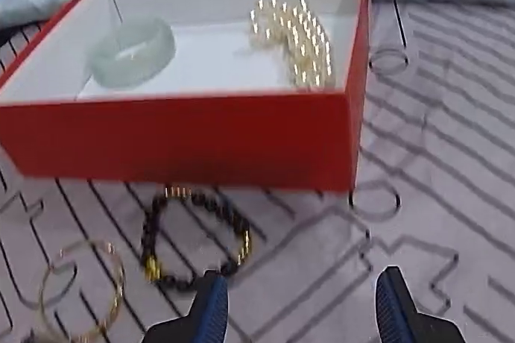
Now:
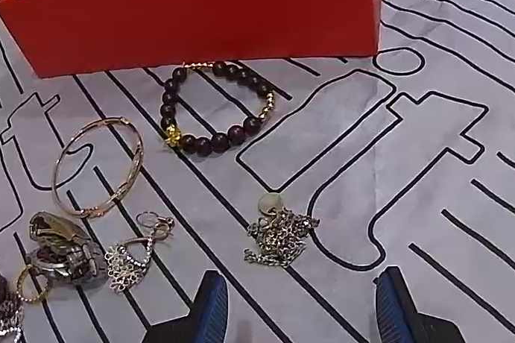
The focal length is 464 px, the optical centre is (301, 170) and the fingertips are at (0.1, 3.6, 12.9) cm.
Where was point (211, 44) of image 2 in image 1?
[191, 165]
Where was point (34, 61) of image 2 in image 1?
[17, 160]
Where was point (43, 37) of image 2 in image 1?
[25, 143]
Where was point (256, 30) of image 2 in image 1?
[236, 160]
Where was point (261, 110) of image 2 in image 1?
[238, 251]
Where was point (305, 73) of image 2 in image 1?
[282, 211]
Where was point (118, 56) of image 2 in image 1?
[99, 167]
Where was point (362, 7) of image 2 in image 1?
[340, 149]
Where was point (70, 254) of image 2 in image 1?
out of view
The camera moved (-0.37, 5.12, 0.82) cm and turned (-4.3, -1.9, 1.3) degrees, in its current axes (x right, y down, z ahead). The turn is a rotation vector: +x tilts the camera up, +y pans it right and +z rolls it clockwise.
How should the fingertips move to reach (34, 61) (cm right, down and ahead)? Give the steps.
Match in image 1: (17, 160)
Lens distortion: too large to triangulate
Depth ≈ 26.4 cm
Right of the camera ≈ -17.7 cm
Down from the camera ≈ -7.2 cm
From the fingertips = (right, down, depth) - fingertips = (-17.7, -7.2, 26.4) - (0.1, 3.6, 12.9) = (-17.8, -10.8, 13.5) cm
Between the fingers? no
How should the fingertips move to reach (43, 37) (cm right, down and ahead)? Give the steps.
Match in image 1: (25, 143)
Lens distortion: too large to triangulate
Depth ≈ 24.6 cm
Right of the camera ≈ -15.9 cm
Down from the camera ≈ -8.2 cm
From the fingertips = (right, down, depth) - fingertips = (-15.9, -8.2, 24.6) - (0.1, 3.6, 12.9) = (-16.0, -11.8, 11.7) cm
Between the fingers? no
